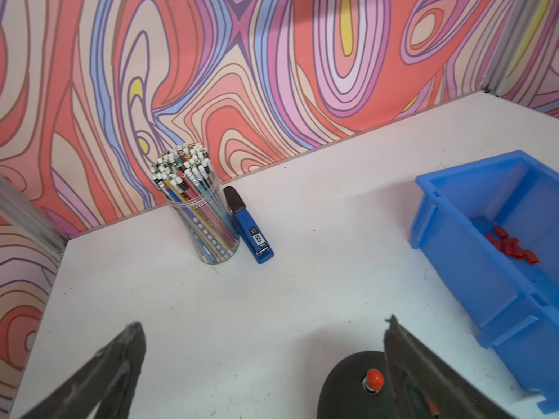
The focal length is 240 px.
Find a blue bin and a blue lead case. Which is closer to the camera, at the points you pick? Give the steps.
Blue bin: pixel (527, 304), depth ≈ 22.3 cm
Blue lead case: pixel (244, 223), depth ≈ 43.2 cm
Depths: 22.3 < 43.2
Answer: blue bin
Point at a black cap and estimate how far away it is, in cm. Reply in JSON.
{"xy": [234, 202], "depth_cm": 45.5}
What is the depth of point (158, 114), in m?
0.49
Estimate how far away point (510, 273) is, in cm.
23.6
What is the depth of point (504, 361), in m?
0.28
